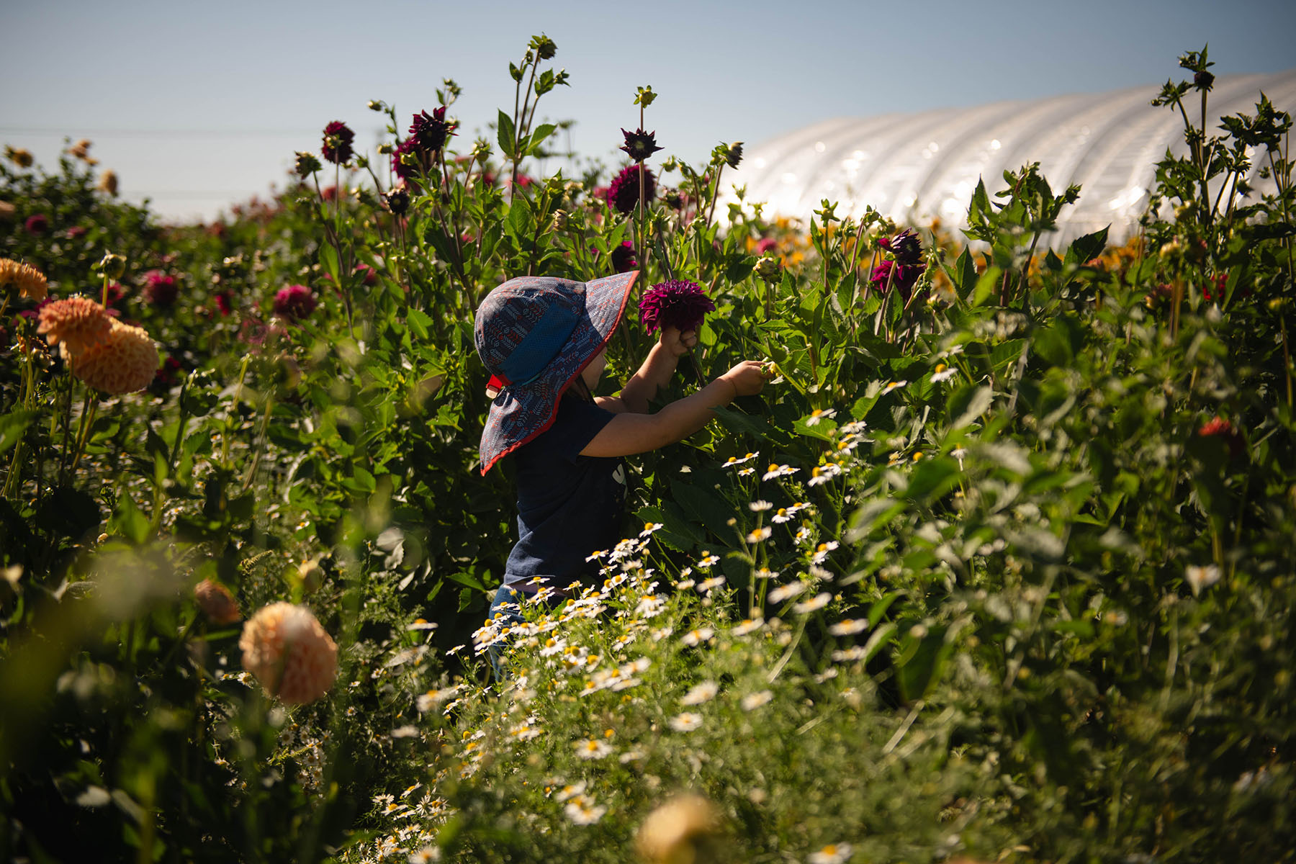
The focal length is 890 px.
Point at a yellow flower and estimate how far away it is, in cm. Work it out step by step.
Pixel: (289, 653)
Opposite edges: (257, 613), (323, 695)
Span in the image = √((323 - 257)² + (695 - 613)²) = 105 px
Actual span ≈ 8.5 cm
Depth = focal length · actual span / span in the image = 890 · 8.5 / 105 = 72.0 cm
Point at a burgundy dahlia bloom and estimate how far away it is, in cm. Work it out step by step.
Pixel: (674, 306)
Opposite edges: (639, 309), (714, 303)
Span in the image = √((714 - 639)² + (309 - 303)²) = 75 px
Actual span ≈ 9.6 cm
Depth = focal length · actual span / span in the image = 890 · 9.6 / 75 = 113.9 cm
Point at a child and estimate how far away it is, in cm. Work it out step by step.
Pixel: (573, 421)
Opposite edges: (555, 587), (594, 281)
Span in the image = √((594 - 555)² + (587 - 281)²) = 308 px
Actual span ≈ 41.3 cm
Depth = focal length · actual span / span in the image = 890 · 41.3 / 308 = 119.3 cm
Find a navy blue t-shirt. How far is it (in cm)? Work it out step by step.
Pixel: (565, 499)
Opposite edges: (551, 586), (583, 400)
Span in the image = √((583 - 551)² + (586 - 400)²) = 189 px
Actual span ≈ 25.8 cm
Depth = focal length · actual span / span in the image = 890 · 25.8 / 189 = 121.5 cm
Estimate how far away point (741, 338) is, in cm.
126.0
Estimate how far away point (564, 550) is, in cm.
122.2
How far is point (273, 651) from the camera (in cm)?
71.4
